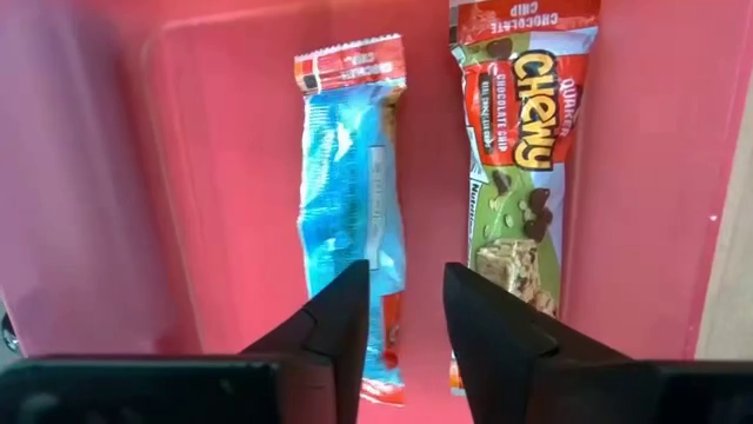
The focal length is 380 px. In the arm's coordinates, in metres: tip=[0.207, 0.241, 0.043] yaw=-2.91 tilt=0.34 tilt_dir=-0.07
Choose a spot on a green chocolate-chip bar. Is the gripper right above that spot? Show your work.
Green chocolate-chip bar: at (518, 177)
Going straight down, the gripper lands at: (438, 242)
Error right in the image: about 0.026 m
Error up in the image: about 0.029 m
Image right, in the arm's axes = (cos(yaw), sin(yaw)) = (cos(-2.91), sin(-2.91)) = (-0.973, -0.230)
Image up, in the arm's axes = (-sin(yaw), cos(yaw)) = (0.230, -0.973)
Move = error right * image right + error up * image up = 0.026 * (-0.973, -0.230) + 0.029 * (0.230, -0.973) = (-0.019, -0.034) m
Target = tip + move = (0.207, 0.241) + (-0.019, -0.034) = (0.188, 0.207) m
Distance to move = sqrt((-0.019)^2 + (-0.034)^2) = 0.039 m
Lined up (within 0.02 m)? 0.039 >= 0.02, so no
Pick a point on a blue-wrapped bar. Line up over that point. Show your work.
Blue-wrapped bar: at (350, 200)
Going straight down, the gripper lands at: (438, 242)
Error right in the image: about -0.023 m
Error up in the image: about 0.021 m
Image right, in the arm's axes = (cos(yaw), sin(yaw)) = (cos(-2.91), sin(-2.91)) = (-0.973, -0.230)
Image up, in the arm's axes = (-sin(yaw), cos(yaw)) = (0.230, -0.973)
Move = error right * image right + error up * image up = -0.023 * (-0.973, -0.230) + 0.021 * (0.230, -0.973) = (0.027, -0.015) m
Target = tip + move = (0.207, 0.241) + (0.027, -0.015) = (0.234, 0.226) m
Distance to move = sqrt(0.027^2 + (-0.015)^2) = 0.031 m
Already lined up (within 0.02 m)? 0.031 >= 0.02, so no
